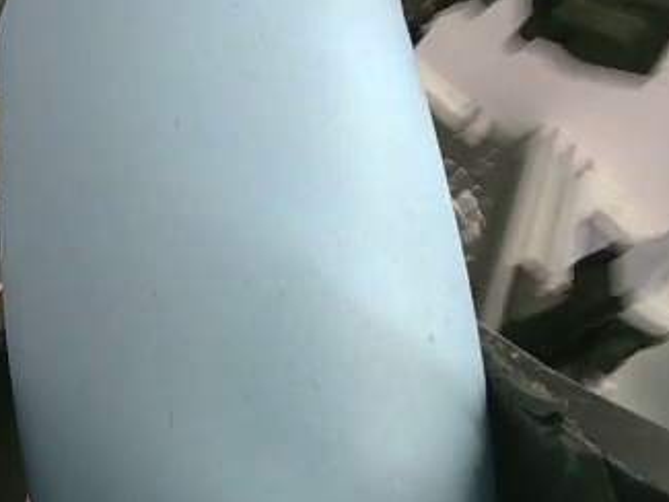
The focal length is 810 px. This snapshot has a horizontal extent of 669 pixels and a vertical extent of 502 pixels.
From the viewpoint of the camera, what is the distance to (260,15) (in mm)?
110

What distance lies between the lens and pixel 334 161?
0.104 metres

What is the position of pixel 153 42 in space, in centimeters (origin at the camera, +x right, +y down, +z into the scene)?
(-2.5, -2.8, 10.6)

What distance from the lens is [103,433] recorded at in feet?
0.298

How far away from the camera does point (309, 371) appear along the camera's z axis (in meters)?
0.093

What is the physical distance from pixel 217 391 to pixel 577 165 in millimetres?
952

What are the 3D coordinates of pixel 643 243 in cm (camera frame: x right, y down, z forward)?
(24.3, -0.6, 66.0)

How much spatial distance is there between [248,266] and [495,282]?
2.420 ft

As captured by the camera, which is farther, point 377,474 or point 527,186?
point 527,186

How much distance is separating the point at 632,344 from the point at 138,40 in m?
0.628

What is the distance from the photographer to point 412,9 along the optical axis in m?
0.345

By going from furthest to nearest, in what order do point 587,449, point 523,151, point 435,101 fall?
point 523,151 > point 435,101 > point 587,449

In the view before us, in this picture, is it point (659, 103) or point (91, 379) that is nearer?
point (91, 379)

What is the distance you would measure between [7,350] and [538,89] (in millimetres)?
904

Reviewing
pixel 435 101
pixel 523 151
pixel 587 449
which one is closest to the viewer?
pixel 587 449

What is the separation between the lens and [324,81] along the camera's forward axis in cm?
10.9

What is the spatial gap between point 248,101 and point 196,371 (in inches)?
1.41

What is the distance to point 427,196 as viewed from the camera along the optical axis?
0.370 feet

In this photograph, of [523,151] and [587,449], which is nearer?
[587,449]

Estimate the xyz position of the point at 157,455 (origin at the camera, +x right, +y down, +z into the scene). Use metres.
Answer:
(-0.020, 0.023, 0.088)

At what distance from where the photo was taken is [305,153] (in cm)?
10.3

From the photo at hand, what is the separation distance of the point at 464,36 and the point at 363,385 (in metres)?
0.878

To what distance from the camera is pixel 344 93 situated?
110 mm
